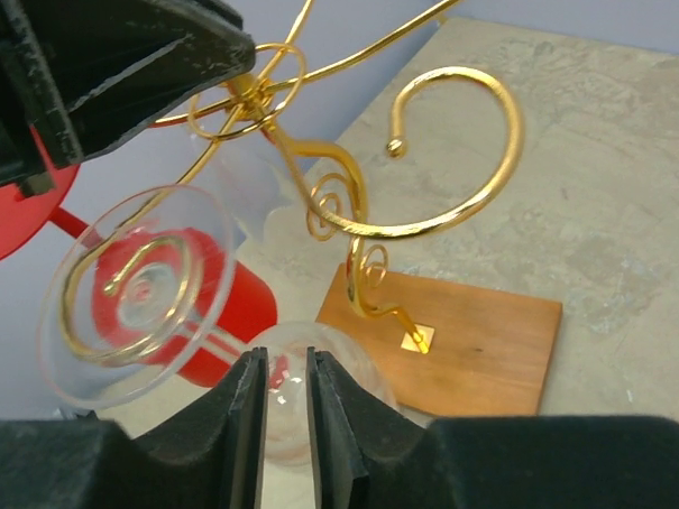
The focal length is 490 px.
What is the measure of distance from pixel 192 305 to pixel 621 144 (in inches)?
17.42

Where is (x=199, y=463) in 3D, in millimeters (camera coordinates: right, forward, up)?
(-12, 41, -18)

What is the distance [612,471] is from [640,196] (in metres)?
0.49

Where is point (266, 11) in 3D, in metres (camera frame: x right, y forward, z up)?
(-0.081, 0.527, 0.265)

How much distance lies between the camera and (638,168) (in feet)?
1.53

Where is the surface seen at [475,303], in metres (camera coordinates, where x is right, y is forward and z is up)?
(0.117, 0.437, -0.042)

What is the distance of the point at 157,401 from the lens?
0.54 m

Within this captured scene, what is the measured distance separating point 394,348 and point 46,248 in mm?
366

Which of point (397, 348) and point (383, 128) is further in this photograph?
point (383, 128)

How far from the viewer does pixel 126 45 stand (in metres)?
0.15

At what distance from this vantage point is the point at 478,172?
0.53 meters

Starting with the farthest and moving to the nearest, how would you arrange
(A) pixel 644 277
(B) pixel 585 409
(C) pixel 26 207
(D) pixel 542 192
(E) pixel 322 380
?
(D) pixel 542 192 → (A) pixel 644 277 → (B) pixel 585 409 → (C) pixel 26 207 → (E) pixel 322 380

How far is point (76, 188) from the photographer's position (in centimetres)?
47.2

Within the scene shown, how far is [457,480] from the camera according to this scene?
0.105 feet

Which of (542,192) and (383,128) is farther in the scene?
(383,128)

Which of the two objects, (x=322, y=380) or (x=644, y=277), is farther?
(x=644, y=277)

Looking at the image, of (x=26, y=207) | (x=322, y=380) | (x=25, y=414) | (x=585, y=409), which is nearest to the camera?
(x=322, y=380)

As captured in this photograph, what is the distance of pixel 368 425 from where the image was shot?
0.08 metres

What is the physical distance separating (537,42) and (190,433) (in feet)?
2.08

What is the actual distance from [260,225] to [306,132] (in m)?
0.14

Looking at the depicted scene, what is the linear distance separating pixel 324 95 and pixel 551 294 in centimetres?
36.5

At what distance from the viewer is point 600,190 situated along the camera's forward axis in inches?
18.45

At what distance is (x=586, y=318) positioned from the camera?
41.6 cm
